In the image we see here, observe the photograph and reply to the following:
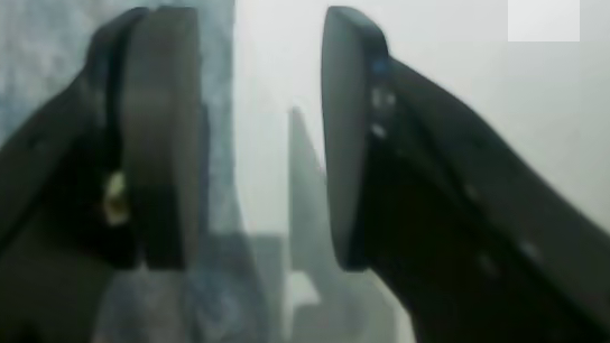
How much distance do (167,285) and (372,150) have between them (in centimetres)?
10.6

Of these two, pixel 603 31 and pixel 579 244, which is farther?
pixel 603 31

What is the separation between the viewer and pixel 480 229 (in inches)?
2.66

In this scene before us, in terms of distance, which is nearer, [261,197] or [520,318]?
[520,318]

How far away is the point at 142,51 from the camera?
0.089 metres

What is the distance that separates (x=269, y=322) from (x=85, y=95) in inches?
4.92

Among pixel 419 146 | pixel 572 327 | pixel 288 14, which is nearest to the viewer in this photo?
pixel 572 327

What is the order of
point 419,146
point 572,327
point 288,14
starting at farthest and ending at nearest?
point 288,14 → point 419,146 → point 572,327

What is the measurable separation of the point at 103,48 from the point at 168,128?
0.66 inches

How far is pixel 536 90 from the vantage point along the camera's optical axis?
19.8cm

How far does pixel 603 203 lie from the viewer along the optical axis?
0.685 feet

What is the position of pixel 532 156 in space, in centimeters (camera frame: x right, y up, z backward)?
(7.4, 0.6, -20.2)

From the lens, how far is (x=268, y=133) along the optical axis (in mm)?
188

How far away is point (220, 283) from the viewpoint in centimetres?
18.5

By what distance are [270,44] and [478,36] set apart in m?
0.066

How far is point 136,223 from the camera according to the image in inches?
3.69

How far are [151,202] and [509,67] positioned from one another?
142mm

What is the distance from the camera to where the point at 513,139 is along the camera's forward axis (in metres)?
0.201

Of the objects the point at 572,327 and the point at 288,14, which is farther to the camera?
the point at 288,14

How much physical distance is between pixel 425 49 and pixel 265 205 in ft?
0.228

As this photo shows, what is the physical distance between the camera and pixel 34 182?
0.074 m

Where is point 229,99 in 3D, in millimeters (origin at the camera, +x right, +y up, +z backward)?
(-23, 22, -183)

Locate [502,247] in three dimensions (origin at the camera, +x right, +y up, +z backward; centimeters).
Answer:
(2.0, -0.7, -6.5)
